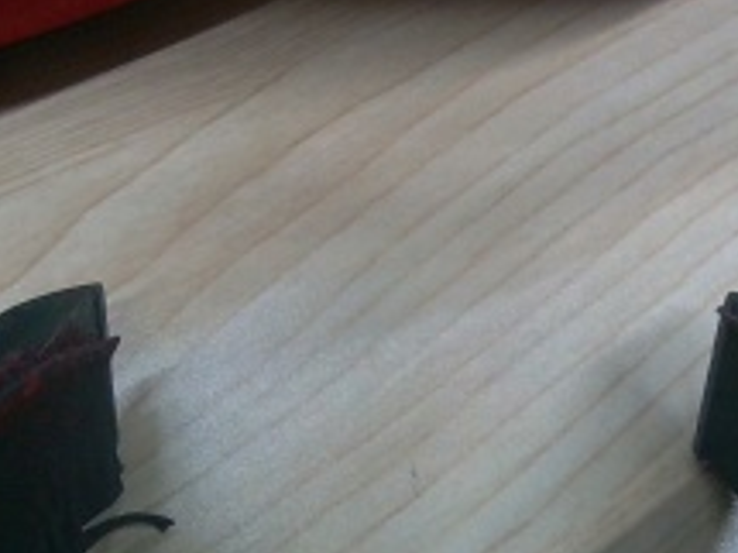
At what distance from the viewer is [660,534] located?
0.10 metres

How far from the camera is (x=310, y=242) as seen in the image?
0.11m

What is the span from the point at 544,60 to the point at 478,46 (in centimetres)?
1.2

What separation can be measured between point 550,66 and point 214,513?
0.09 meters

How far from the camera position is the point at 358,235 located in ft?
0.38

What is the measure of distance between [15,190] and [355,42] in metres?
0.06

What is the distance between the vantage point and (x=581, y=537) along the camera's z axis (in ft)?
0.31

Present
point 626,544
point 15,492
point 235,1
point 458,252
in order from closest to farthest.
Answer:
1. point 15,492
2. point 626,544
3. point 458,252
4. point 235,1

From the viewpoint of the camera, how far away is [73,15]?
0.13 meters

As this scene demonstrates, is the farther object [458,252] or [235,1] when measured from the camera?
[235,1]

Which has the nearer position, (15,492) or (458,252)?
(15,492)

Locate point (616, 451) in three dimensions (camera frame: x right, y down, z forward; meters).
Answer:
(0.033, 0.024, 0.100)

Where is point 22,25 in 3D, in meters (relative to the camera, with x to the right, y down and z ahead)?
(-0.057, -0.041, 0.122)

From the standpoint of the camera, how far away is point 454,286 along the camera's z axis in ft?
0.37

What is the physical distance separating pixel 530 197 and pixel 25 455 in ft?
0.27

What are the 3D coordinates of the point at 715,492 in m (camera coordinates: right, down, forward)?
(0.046, 0.029, 0.098)

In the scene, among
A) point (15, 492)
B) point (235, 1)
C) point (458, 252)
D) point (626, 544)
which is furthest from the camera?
point (235, 1)

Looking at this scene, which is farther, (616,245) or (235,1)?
(235,1)

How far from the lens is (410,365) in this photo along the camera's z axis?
105 millimetres

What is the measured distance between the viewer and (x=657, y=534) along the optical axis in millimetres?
95

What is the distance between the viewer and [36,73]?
0.13 metres

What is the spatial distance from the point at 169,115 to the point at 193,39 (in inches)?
0.70
